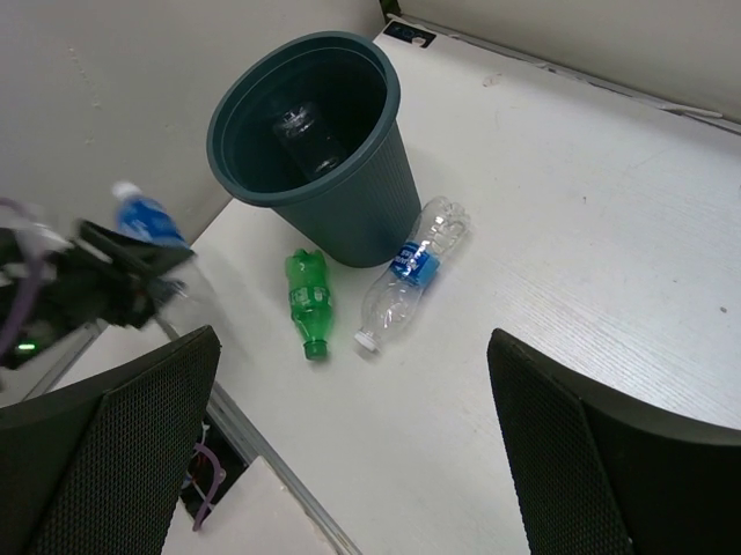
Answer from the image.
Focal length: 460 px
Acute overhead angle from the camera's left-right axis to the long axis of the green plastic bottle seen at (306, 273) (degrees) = 80
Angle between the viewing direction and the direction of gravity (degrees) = 30
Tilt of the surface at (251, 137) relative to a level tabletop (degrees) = 77
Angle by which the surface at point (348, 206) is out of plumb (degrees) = 10
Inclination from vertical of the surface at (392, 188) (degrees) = 8
